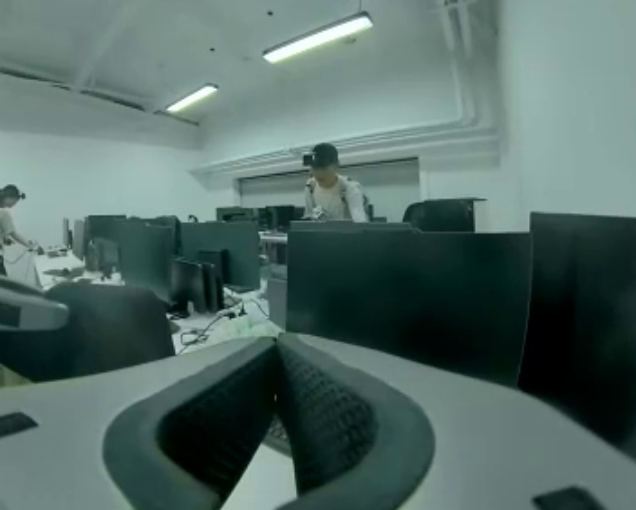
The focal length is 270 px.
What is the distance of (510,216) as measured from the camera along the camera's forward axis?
2892 millimetres

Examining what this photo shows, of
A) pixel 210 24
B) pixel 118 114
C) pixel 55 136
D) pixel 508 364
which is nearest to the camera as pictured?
pixel 508 364

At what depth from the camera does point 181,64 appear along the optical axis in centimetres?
301.3

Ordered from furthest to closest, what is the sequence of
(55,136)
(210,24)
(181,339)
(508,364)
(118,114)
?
1. (118,114)
2. (55,136)
3. (210,24)
4. (181,339)
5. (508,364)

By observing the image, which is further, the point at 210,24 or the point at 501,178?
the point at 501,178

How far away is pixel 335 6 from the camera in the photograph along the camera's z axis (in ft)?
7.168

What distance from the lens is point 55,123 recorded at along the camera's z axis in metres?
2.755

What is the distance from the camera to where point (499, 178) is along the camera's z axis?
9.483 ft

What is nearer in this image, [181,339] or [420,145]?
[181,339]

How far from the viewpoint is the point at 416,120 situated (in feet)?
9.535

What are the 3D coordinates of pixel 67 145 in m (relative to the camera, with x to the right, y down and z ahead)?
(-3.916, -1.556, 2.996)

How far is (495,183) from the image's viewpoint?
2.931 m

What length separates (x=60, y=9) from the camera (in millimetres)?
1389

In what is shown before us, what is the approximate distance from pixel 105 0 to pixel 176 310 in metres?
3.204

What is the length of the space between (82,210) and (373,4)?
5.000 m

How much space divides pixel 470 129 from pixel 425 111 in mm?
564

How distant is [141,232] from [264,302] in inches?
27.35

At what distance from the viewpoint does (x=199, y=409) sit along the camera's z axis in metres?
0.067

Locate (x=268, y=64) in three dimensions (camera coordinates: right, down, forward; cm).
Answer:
(-66.9, -272.0, 325.9)

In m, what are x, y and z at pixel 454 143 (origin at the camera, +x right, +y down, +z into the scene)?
(1.728, -1.307, 3.062)

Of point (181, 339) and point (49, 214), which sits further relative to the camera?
point (49, 214)

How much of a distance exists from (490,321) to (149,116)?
5552 millimetres

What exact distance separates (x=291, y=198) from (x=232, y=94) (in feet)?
7.106
